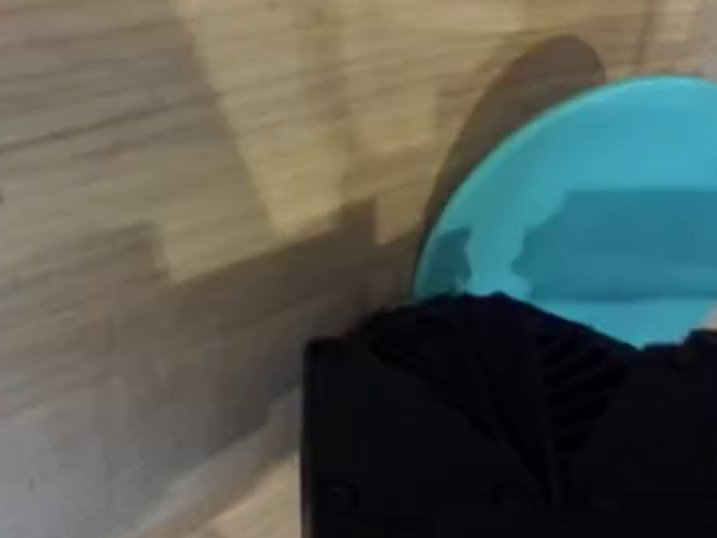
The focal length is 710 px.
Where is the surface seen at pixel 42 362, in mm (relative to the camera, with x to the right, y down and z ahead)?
(-56, 17, 123)

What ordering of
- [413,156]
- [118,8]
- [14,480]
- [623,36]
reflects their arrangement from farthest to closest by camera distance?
1. [623,36]
2. [413,156]
3. [14,480]
4. [118,8]

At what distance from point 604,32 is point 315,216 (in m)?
0.12

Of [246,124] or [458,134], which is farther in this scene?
[458,134]

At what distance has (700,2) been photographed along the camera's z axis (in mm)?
272

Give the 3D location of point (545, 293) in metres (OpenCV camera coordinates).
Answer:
(0.052, 0.007, 0.209)

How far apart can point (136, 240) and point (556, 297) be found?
12.8 centimetres

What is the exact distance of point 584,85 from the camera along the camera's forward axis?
23.3 centimetres

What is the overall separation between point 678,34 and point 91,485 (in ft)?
0.81

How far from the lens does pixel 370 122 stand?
6.41 inches

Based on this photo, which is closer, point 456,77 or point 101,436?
point 101,436

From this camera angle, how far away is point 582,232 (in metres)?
0.20

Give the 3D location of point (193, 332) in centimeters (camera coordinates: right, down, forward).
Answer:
(-3.5, 1.3, 14.8)

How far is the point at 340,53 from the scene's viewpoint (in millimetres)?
148

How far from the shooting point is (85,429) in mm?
136

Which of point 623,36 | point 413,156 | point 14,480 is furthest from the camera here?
point 623,36

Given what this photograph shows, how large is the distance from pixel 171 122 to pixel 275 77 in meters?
0.02

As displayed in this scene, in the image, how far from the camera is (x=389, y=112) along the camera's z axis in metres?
0.17

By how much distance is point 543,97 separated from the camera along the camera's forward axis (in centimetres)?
21.6

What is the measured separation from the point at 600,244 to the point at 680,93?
4.4 centimetres

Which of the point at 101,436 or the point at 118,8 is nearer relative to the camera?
the point at 118,8

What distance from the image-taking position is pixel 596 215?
0.662 feet

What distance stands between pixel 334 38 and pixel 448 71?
0.04 metres
